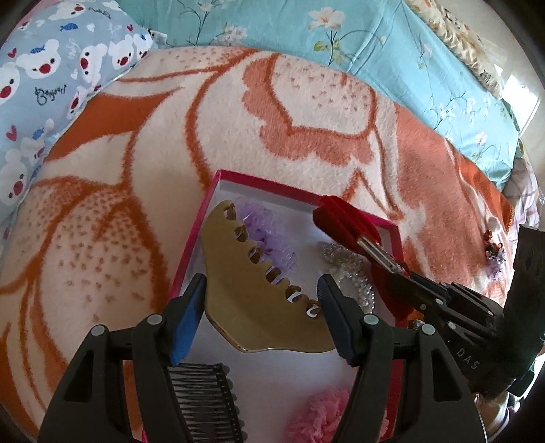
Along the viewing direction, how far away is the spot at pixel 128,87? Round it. Approximately 25 cm.
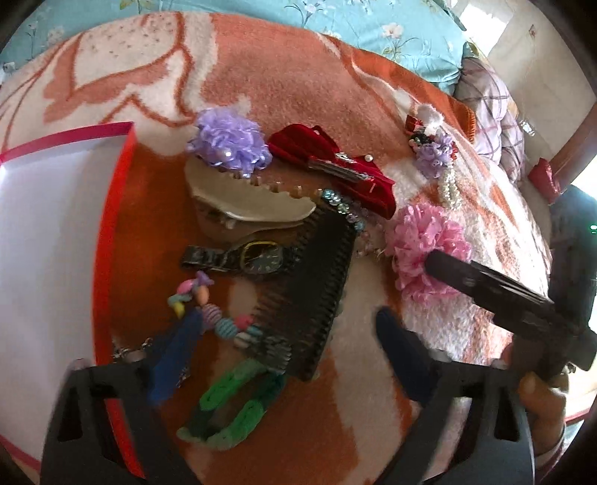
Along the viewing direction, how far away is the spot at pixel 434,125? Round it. Approximately 31 cm.
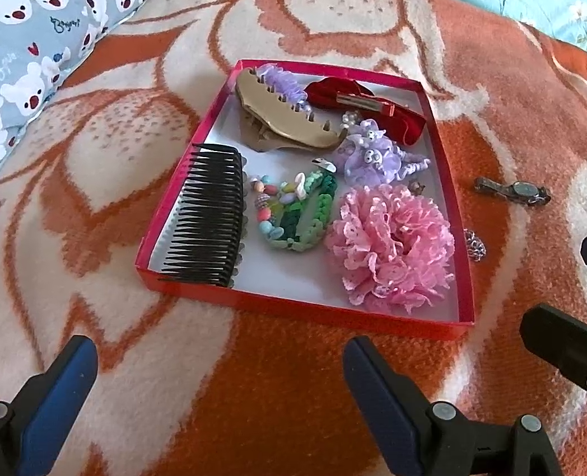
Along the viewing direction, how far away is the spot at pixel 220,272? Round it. Approximately 20 cm.
